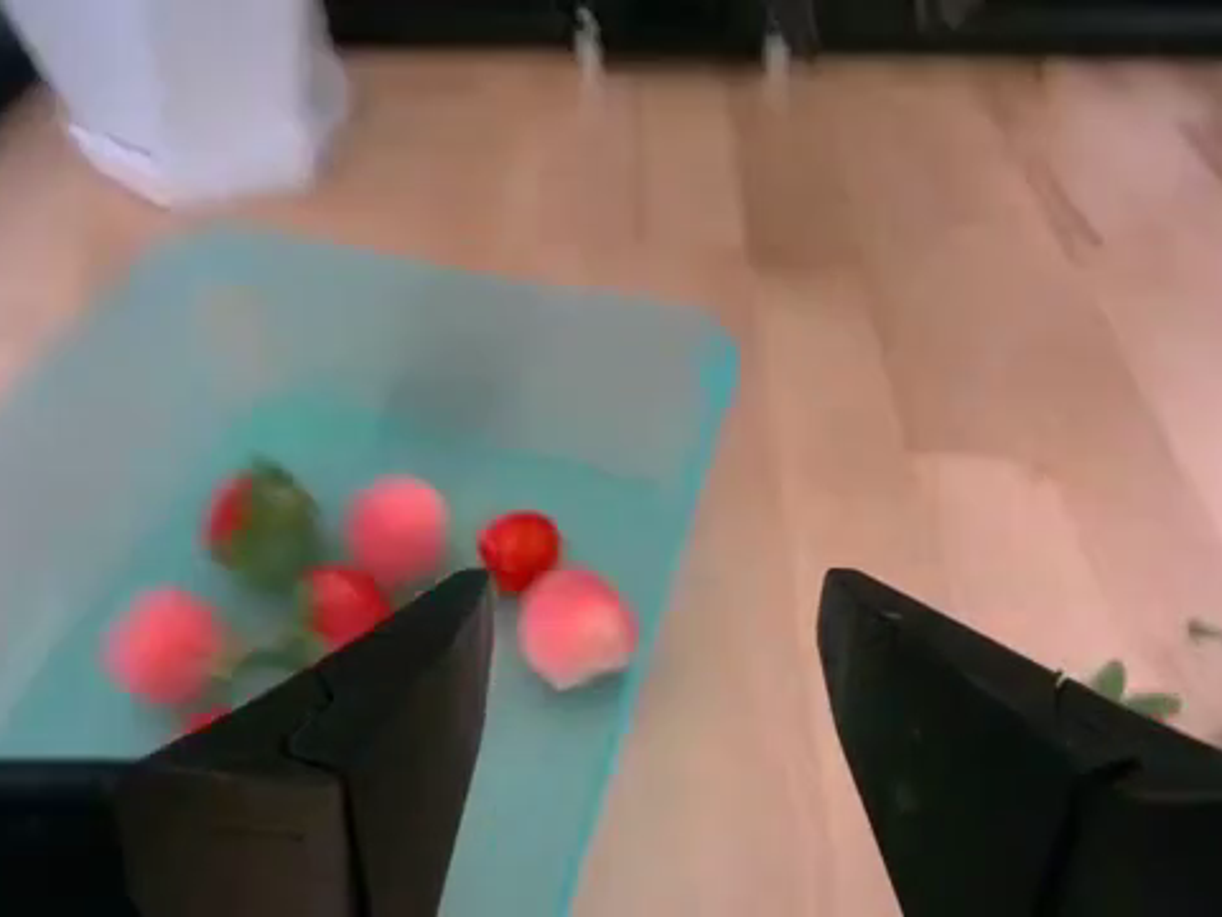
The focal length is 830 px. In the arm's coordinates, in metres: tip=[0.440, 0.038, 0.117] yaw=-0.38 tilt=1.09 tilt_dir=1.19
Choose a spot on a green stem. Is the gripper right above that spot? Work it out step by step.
Green stem: pixel (1202, 632)
Spot straight below the gripper: (631, 890)
Gap right in the picture ≈ 0.176 m
Gap up in the picture ≈ 0.070 m
Picture right, in the arm's axes = (cos(yaw), sin(yaw)) = (cos(-0.38), sin(-0.38)) = (0.929, -0.371)
Picture up, in the arm's axes = (-sin(yaw), cos(yaw)) = (0.371, 0.929)
Move = gap right * picture right + gap up * picture up = 0.176 * (0.929, -0.371) + 0.070 * (0.371, 0.929) = (0.189, 0.000) m
Target = tip + move = (0.440, 0.038) + (0.189, 0.000) = (0.629, 0.038) m
Distance to move = sqrt(0.189^2 + 0.000^2) = 0.189 m
Lined up (within 0.02 m)? 0.189 >= 0.02, so no
